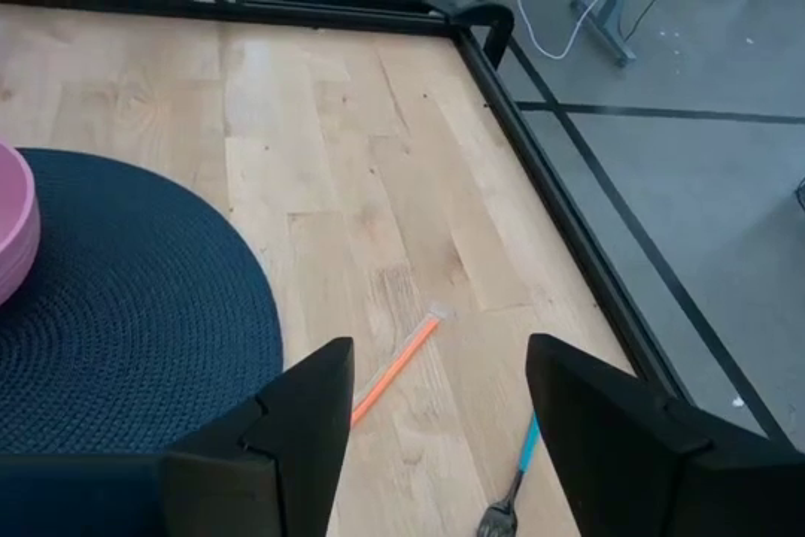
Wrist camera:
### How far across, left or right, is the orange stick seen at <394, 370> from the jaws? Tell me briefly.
1 cm left to line up with the orange stick seen at <394, 370>.

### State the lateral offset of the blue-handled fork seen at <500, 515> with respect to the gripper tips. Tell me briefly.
From here, 6 cm right.

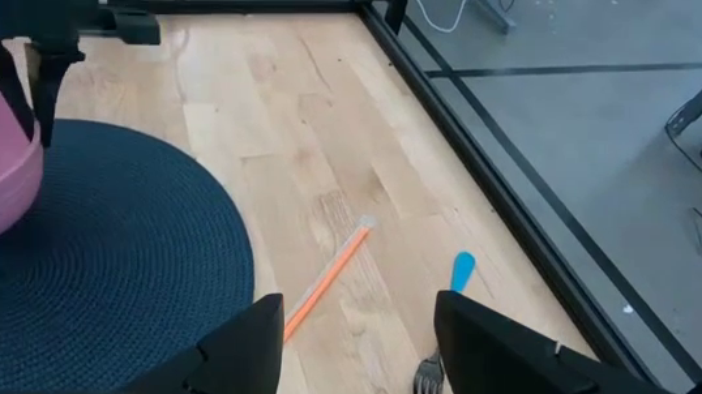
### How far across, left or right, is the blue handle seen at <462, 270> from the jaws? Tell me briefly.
13 cm right to line up with the blue handle seen at <462, 270>.

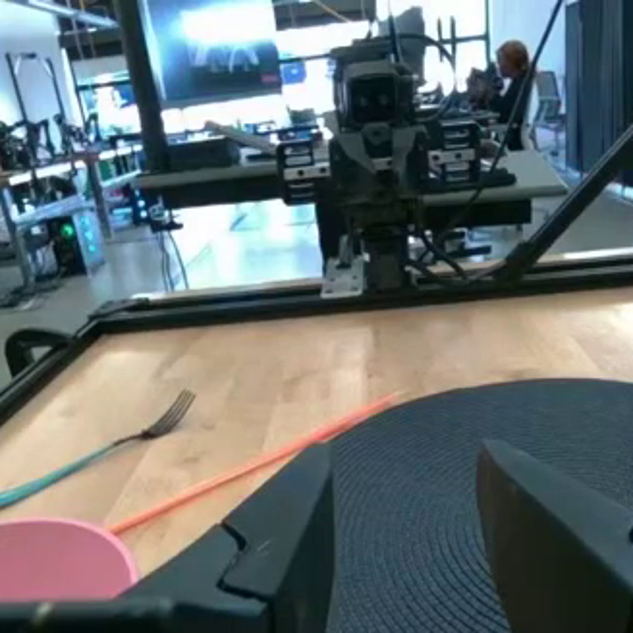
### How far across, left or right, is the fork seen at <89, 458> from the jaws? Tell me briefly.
21 cm left to line up with the fork seen at <89, 458>.

